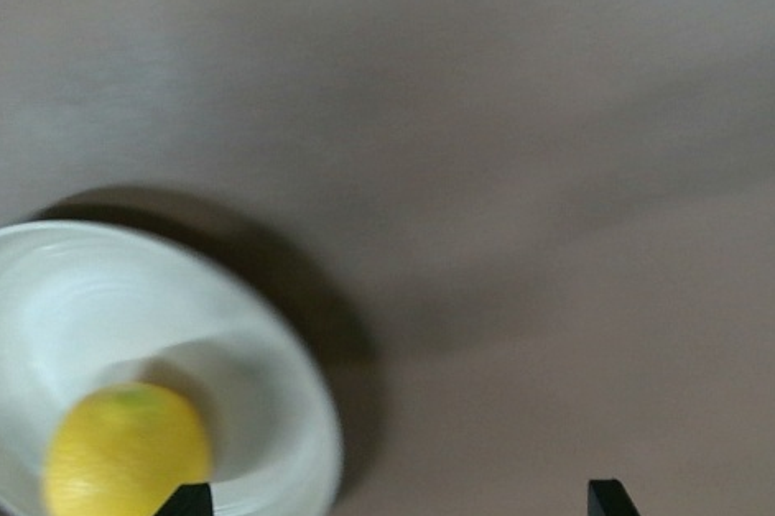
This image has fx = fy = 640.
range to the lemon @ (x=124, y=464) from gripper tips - 14.4 centimeters.
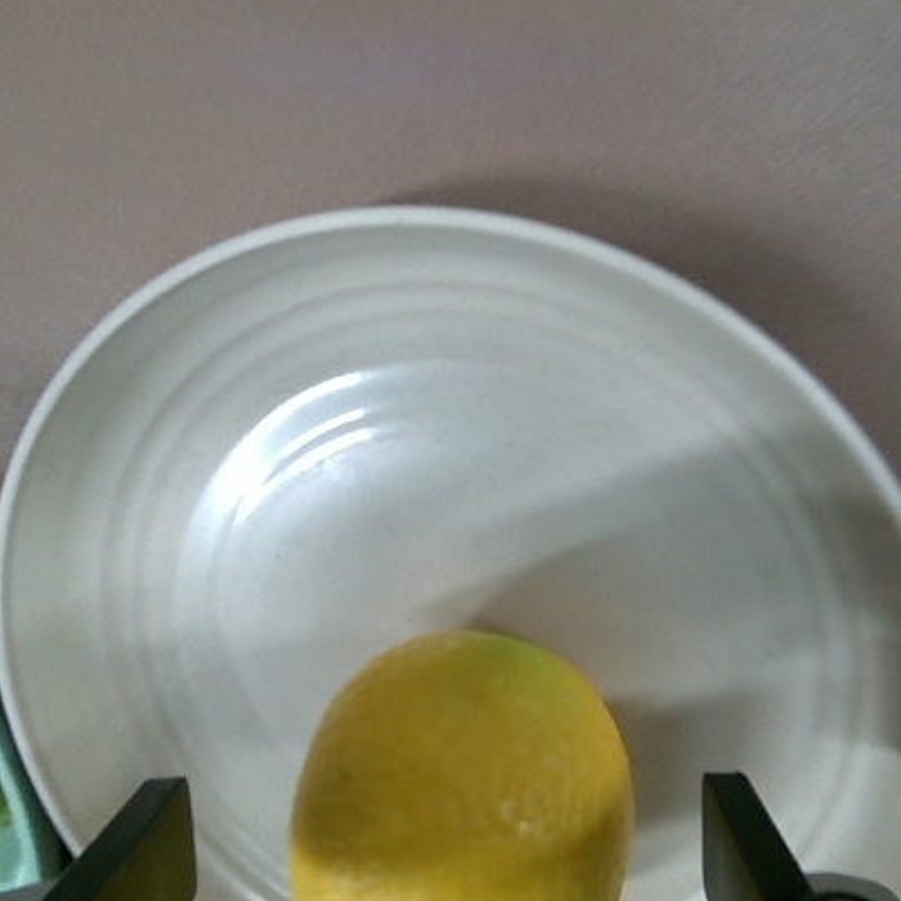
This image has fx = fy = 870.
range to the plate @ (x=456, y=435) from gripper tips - 6.7 centimeters.
